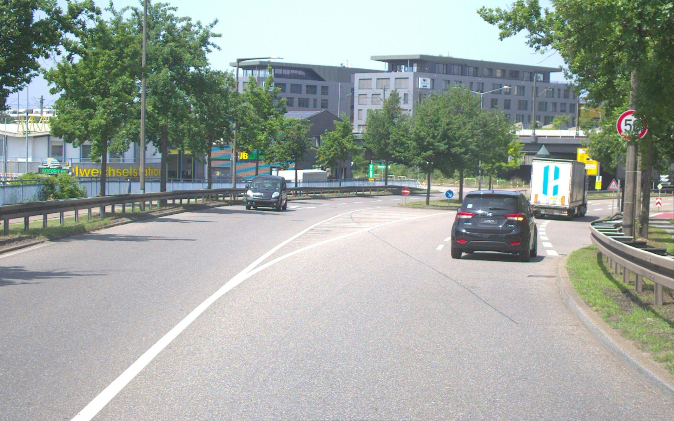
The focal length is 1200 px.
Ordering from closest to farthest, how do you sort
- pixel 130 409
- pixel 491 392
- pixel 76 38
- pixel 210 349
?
pixel 130 409 < pixel 491 392 < pixel 210 349 < pixel 76 38

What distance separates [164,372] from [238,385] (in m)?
0.77

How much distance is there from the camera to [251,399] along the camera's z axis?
28.2 feet

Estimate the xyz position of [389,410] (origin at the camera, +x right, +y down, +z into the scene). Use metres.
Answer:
(0.38, 1.41, 8.33)

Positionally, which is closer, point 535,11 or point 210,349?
point 210,349

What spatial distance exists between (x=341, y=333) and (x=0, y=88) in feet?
56.6

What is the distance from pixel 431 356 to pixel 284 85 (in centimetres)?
6757

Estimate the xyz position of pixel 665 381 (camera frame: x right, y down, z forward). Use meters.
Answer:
(2.54, 1.34, 9.25)

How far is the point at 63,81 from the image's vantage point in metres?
41.2

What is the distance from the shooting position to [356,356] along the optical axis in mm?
10988

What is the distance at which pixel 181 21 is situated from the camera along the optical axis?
54.1 meters

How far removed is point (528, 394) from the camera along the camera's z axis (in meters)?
9.16

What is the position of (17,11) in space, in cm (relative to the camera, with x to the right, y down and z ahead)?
(-712, -435, 2696)

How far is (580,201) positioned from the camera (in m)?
76.9

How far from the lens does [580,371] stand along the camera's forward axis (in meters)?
10.4

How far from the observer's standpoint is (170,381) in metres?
9.32

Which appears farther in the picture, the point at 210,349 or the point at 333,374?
the point at 210,349

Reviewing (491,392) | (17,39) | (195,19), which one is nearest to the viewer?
(491,392)

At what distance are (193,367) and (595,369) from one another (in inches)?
139

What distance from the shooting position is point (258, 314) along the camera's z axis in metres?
14.0

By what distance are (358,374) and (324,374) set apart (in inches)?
11.2

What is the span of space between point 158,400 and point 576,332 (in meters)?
6.29

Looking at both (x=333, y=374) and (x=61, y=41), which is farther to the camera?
(x=61, y=41)
